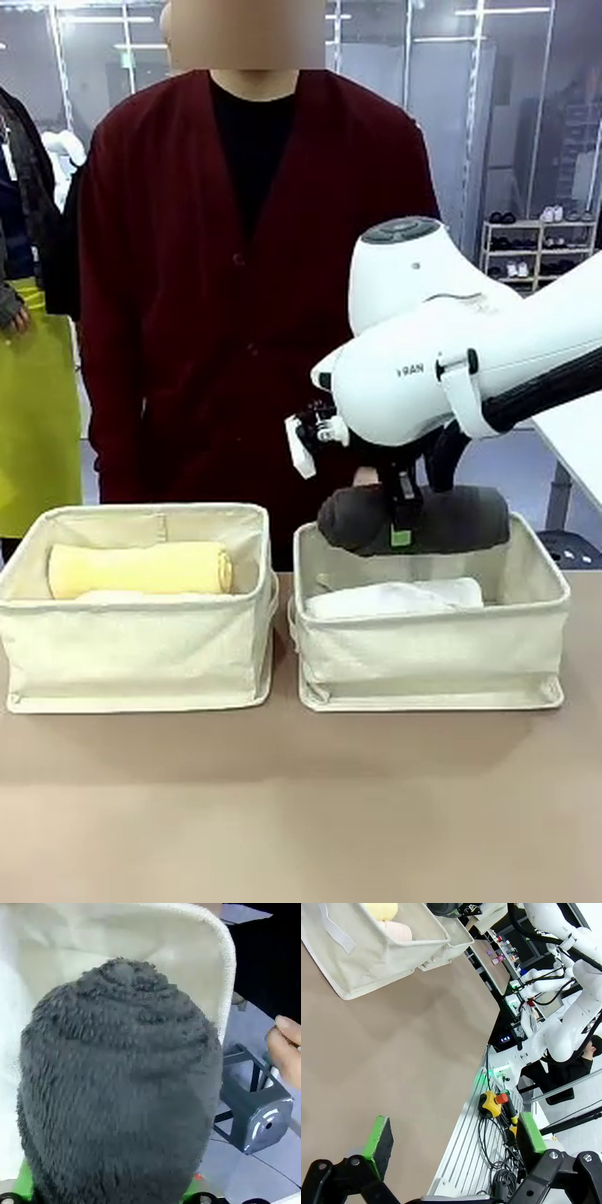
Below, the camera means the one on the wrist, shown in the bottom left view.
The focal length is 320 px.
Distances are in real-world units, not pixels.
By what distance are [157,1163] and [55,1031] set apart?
5.1cm

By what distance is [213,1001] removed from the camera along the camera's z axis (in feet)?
0.603

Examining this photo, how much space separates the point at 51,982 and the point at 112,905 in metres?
0.113

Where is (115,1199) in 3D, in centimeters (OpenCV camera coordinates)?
(-1.0, 4.5, 9.4)

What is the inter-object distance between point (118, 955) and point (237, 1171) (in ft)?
5.310

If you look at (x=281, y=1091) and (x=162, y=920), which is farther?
(x=281, y=1091)

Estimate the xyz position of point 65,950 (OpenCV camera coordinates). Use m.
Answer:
(-0.063, -0.080, 0.236)

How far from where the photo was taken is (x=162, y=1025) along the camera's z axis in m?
0.099

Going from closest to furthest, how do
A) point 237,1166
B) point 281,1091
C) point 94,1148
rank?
1. point 94,1148
2. point 281,1091
3. point 237,1166

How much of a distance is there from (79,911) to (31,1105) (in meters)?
0.137

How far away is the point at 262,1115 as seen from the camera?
1.192 m

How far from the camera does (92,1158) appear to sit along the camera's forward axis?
0.093 metres

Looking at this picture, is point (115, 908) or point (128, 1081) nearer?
point (128, 1081)

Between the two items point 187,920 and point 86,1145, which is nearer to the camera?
point 86,1145

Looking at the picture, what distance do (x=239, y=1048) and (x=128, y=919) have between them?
3.983 feet

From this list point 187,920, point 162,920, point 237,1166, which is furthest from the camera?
point 237,1166

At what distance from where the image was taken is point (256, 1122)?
1.192m

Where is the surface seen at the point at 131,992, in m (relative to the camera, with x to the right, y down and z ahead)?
(-0.006, -0.019, 0.103)

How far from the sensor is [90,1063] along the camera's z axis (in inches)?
3.66

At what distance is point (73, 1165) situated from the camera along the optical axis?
9.3 cm

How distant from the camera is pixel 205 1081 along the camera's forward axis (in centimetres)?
10.1

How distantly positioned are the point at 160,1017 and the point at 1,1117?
5.59 inches

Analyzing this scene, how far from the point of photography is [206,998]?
19.1cm
